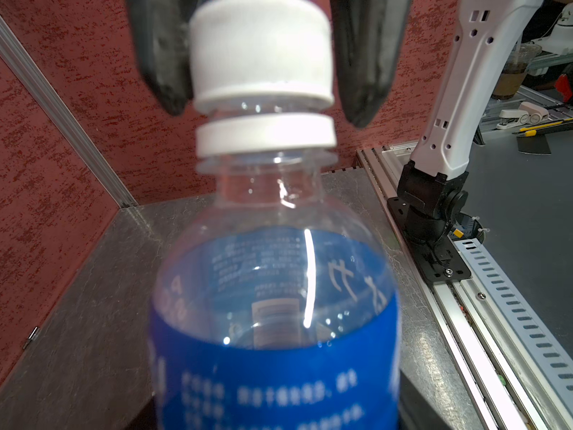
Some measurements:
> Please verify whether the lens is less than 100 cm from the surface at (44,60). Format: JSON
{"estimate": true}
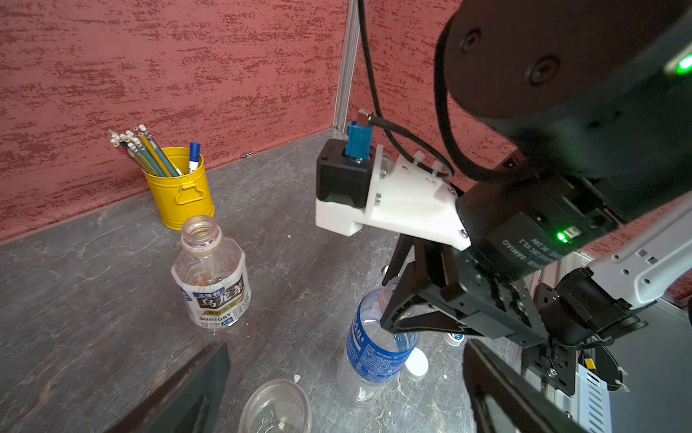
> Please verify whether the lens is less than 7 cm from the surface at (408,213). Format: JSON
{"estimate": false}
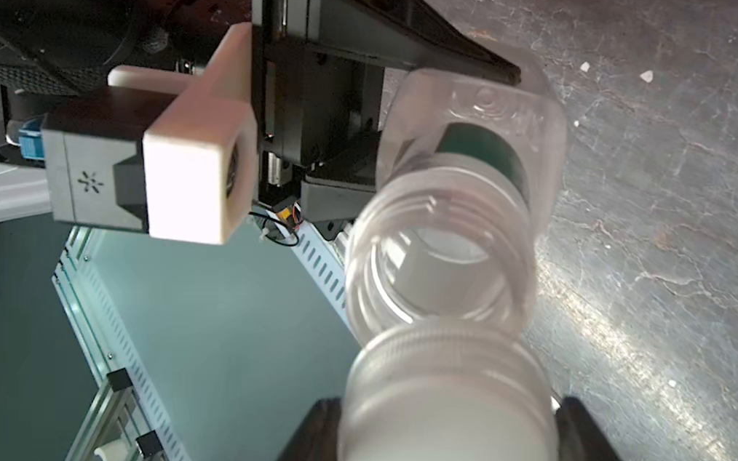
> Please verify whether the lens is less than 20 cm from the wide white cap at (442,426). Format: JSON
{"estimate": true}
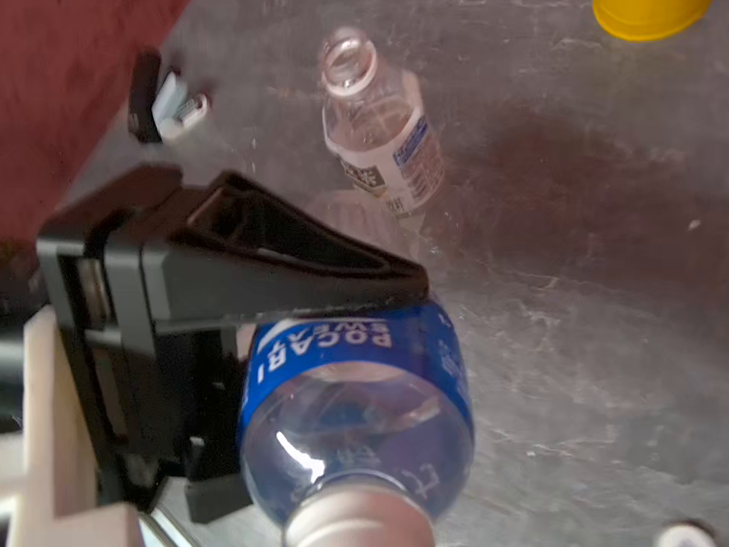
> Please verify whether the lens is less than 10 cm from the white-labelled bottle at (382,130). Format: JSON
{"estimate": false}
